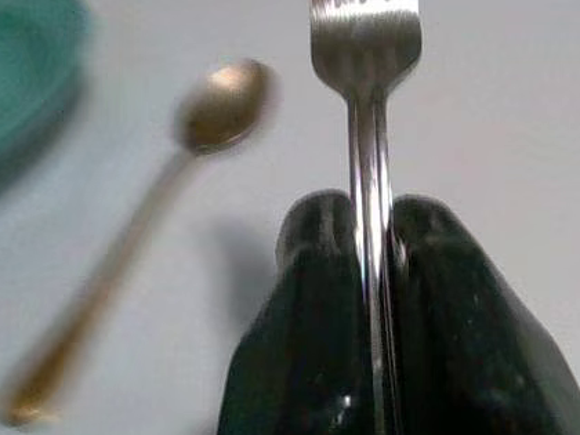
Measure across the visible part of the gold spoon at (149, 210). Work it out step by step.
True span ≈ 16.4 cm
Opposite edges: (1, 417), (256, 62)
Apparent span = √((256 - 1)² + (417 - 62)²) = 437 px
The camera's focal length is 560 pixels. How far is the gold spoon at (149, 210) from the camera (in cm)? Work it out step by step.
Distance = focal length · true span / apparent span = 560 · 16.4 / 437 = 21.0 cm
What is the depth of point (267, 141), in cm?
21.9
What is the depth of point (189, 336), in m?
0.163
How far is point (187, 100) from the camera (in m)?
0.237
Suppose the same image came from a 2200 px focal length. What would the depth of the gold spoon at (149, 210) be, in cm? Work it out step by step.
Distance = focal length · true span / apparent span = 2200 · 16.4 / 437 = 82.6 cm
